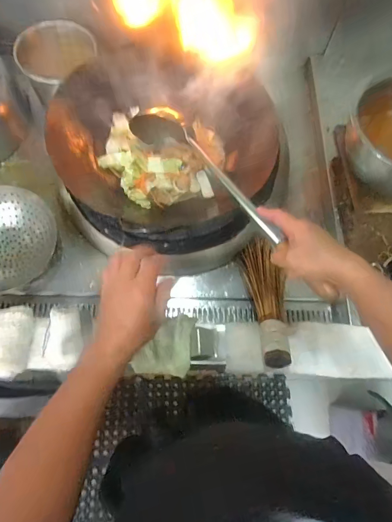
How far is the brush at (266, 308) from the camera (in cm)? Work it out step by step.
Edge pixels: (255, 237), (287, 366)
Actual size across the line of sight ≈ 26.9 cm
Size in pixels = √((287 − 255)² + (366 − 237)²) = 133 px
Focal length ≈ 340 px
Distance = focal length × actual size ÷ size in pixels = 340 × 26.9 ÷ 133 = 68.8 cm
